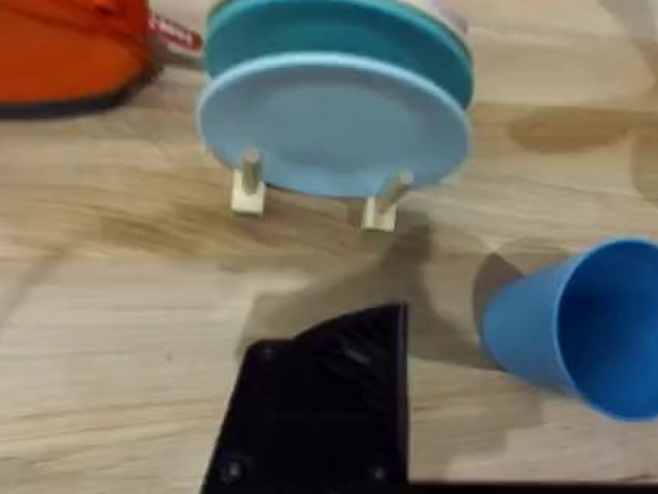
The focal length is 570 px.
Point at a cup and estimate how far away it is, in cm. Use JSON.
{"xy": [601, 327], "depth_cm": 29.6}
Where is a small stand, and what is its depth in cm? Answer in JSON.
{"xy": [248, 187], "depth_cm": 27.2}
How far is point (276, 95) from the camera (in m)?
0.22
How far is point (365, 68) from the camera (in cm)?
19.5
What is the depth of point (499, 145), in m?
0.34
